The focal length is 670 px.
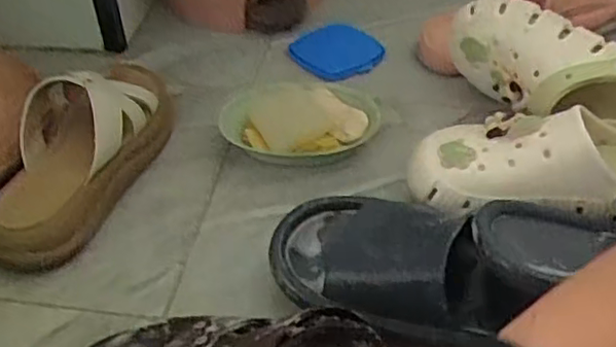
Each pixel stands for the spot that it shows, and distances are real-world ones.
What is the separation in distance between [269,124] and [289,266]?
0.607ft

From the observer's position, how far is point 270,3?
0.80 metres

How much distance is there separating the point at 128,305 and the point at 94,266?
5.0 centimetres

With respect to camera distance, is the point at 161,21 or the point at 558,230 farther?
the point at 161,21

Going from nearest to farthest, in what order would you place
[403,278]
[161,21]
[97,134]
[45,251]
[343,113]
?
[403,278] → [45,251] → [97,134] → [343,113] → [161,21]

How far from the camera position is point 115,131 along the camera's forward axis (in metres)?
0.59

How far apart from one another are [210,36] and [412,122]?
29.1cm

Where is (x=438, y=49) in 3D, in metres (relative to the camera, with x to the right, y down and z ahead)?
(0.151, -0.142, 0.767)

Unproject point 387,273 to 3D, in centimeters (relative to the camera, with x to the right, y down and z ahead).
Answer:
(5.7, 7.2, 47.8)

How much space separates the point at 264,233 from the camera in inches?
22.82

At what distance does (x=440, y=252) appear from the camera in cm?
45.8

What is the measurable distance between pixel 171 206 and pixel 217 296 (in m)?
0.11

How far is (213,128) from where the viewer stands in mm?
652

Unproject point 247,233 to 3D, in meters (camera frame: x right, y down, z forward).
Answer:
(-0.053, 0.052, 0.579)

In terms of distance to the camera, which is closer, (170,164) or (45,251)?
(45,251)

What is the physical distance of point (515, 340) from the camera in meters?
0.30

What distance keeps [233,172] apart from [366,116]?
13.9cm

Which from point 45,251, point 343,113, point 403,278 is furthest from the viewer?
point 343,113

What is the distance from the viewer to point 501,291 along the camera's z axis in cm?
45.3

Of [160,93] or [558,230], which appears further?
[160,93]

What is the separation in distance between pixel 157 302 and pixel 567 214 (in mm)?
325

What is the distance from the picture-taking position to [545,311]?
30.8cm

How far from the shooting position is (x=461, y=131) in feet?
1.87
